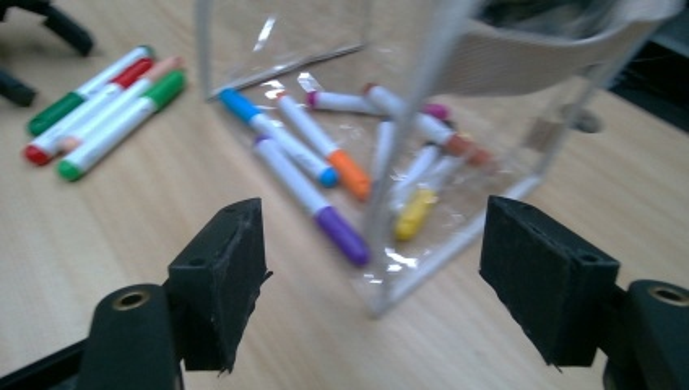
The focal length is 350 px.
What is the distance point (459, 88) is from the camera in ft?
0.389

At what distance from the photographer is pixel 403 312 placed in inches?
8.81

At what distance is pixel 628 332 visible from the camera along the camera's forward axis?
6.1 centimetres

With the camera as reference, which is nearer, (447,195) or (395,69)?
(447,195)

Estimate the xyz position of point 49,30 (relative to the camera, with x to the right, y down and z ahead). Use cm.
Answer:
(-26.9, -15.1, 32.1)

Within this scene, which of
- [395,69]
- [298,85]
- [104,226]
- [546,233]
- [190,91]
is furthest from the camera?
[395,69]

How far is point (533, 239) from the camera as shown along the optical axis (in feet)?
0.256

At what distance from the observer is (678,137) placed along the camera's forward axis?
38.2 centimetres

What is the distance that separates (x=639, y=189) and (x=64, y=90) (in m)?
0.524

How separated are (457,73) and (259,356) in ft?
0.579

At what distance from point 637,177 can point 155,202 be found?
0.422 metres

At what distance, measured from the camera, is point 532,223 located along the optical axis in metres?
0.081

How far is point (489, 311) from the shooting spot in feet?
0.760

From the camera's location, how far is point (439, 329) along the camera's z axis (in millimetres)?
220

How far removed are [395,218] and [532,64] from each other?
155mm

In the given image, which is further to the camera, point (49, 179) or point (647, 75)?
point (647, 75)

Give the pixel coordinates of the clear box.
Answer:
[382,244]

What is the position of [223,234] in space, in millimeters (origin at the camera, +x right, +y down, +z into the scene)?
(-27, 9, 78)
